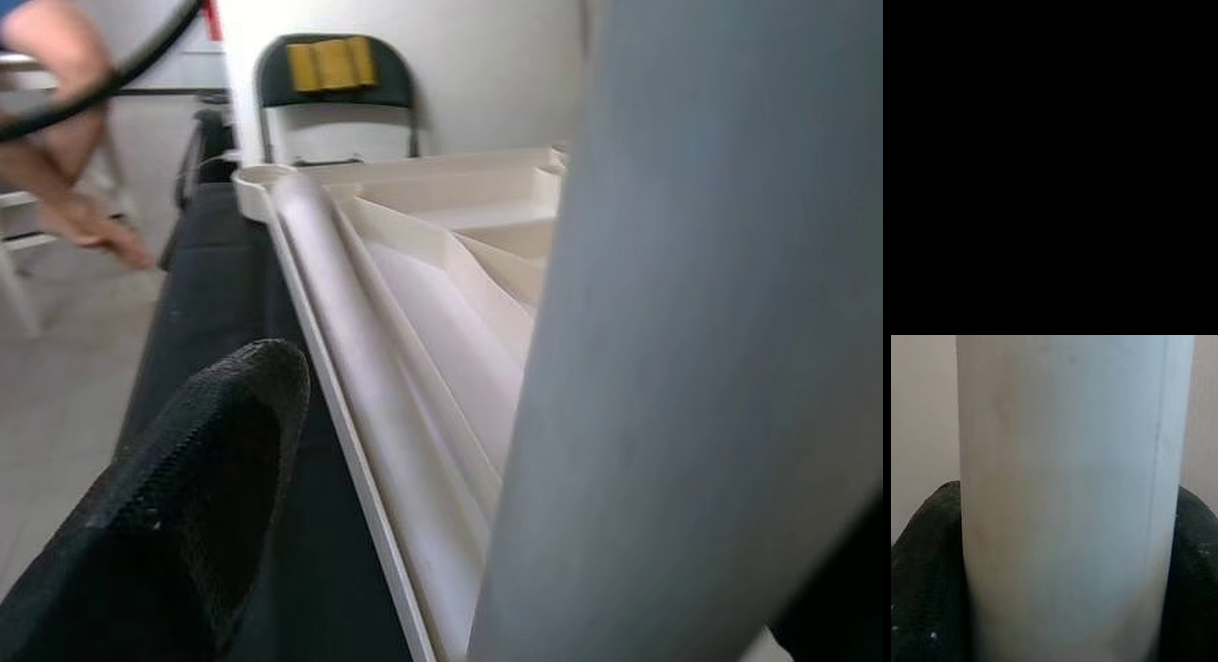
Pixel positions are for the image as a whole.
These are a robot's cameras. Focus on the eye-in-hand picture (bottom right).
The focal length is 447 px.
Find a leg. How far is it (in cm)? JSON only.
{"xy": [1068, 396], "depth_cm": 5.6}
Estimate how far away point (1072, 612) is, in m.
0.061
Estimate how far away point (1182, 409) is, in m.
0.063
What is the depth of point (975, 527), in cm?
6.5
